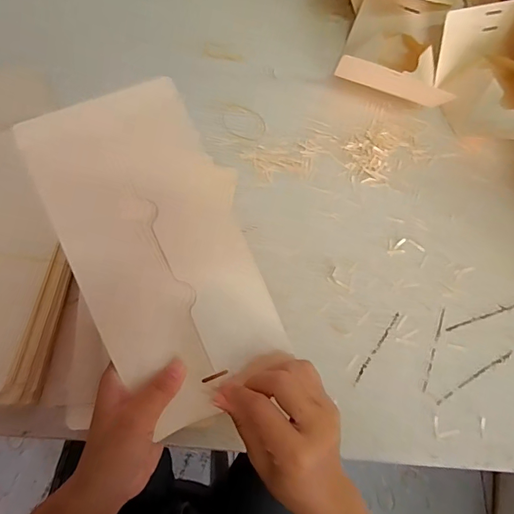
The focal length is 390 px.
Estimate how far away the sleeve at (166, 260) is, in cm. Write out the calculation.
Opposite edges: (77, 104), (212, 416)
Actual size ≈ 25.8 cm
Apparent size = √((212 − 77)² + (416 − 104)²) = 340 px
Depth = focal length × actual size / apparent size = 390 × 25.8 / 340 = 29.6 cm
